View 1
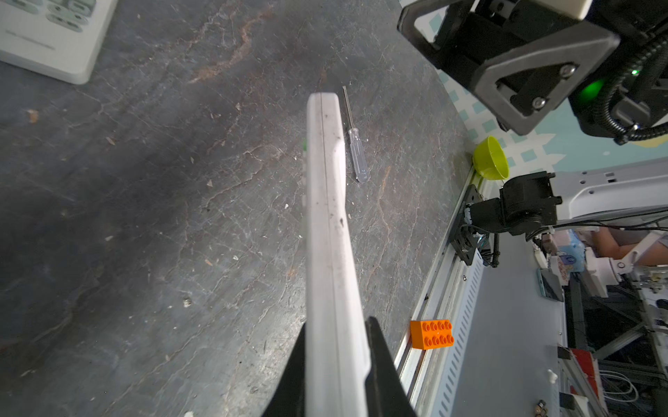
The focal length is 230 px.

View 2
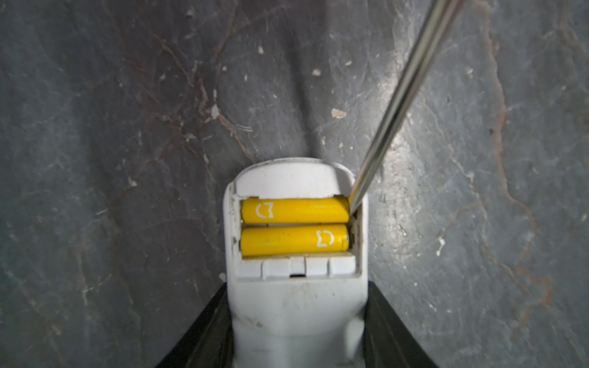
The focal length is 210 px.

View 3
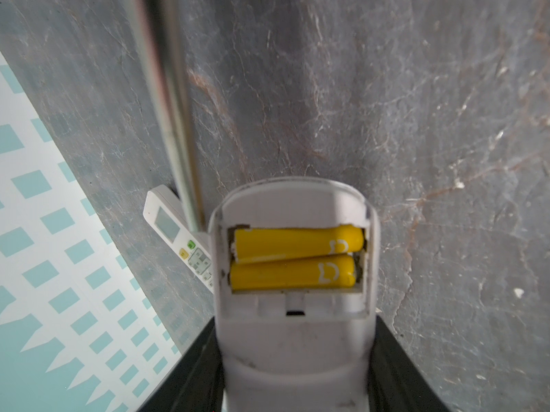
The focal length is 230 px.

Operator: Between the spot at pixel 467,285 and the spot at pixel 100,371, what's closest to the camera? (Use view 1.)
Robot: The spot at pixel 100,371.
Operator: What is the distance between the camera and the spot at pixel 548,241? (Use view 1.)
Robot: 72.4 cm.
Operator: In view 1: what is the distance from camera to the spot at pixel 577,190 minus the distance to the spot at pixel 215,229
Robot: 16.0 cm.
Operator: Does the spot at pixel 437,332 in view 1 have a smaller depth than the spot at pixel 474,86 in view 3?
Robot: No.
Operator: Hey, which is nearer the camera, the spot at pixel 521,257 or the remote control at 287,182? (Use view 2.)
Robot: The remote control at 287,182.
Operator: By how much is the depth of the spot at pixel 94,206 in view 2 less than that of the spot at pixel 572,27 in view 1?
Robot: 5.2 cm.
